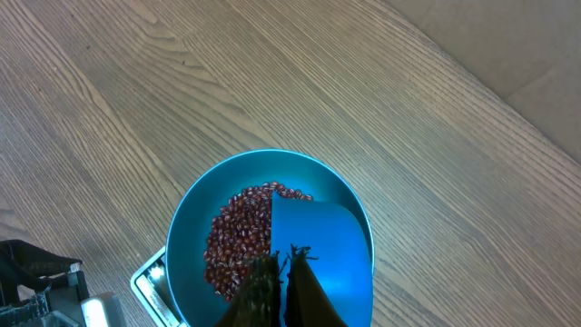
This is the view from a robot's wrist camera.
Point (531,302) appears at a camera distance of 32 cm.
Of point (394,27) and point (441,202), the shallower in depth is point (441,202).
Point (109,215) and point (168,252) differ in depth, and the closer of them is point (168,252).
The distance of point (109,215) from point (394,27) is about 44 cm.
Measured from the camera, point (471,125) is 37 cm away.
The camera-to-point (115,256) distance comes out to 33 cm.
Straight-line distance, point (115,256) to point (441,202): 38 cm.
